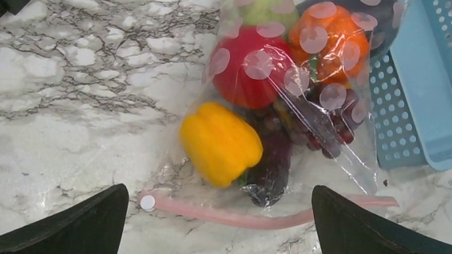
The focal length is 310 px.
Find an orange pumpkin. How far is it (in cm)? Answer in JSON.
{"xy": [325, 33], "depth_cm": 27.9}
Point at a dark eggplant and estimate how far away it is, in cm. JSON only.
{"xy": [364, 1], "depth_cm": 30.5}
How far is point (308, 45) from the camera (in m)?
0.28
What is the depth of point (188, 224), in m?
0.35
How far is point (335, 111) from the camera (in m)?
0.30
